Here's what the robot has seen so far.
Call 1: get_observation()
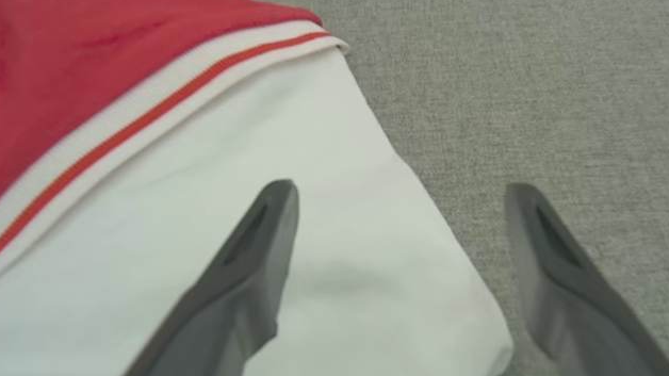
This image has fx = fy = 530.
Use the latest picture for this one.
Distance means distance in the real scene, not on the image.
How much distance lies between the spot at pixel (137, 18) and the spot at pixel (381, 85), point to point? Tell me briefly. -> Around 7.9 centimeters, point to point.
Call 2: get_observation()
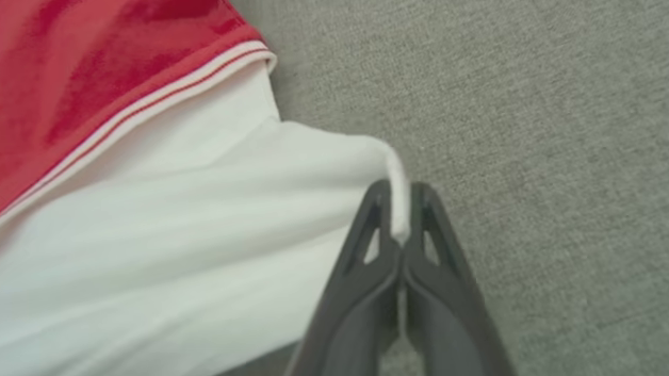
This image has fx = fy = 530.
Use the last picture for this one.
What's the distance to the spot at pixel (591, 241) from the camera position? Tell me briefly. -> I'd say 11.1 centimeters.
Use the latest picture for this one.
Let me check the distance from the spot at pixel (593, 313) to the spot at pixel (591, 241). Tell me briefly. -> Around 1.6 centimeters, point to point.
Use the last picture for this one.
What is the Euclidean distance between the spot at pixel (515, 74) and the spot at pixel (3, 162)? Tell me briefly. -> I get 16.8 centimeters.
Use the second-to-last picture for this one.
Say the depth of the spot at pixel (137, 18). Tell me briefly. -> Roughly 16.6 centimeters.
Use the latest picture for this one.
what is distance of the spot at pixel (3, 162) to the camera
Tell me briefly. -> I'd estimate 18.4 centimeters.
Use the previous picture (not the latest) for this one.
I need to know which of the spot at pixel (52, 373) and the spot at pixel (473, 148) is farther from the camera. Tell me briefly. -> Probably the spot at pixel (473, 148).
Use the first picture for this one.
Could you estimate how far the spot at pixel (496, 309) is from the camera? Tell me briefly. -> 12.0 centimeters, roughly.
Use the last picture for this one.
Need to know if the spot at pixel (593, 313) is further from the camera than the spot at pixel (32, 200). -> nope
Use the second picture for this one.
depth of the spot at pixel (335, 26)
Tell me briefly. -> The camera is 17.6 centimeters from the spot at pixel (335, 26).
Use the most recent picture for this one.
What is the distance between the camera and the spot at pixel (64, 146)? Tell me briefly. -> It's 17.4 centimeters away.
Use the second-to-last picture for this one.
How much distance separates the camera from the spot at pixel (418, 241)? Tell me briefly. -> Depth: 13.0 centimeters.
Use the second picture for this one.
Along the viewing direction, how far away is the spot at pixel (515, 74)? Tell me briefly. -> Roughly 14.0 centimeters.
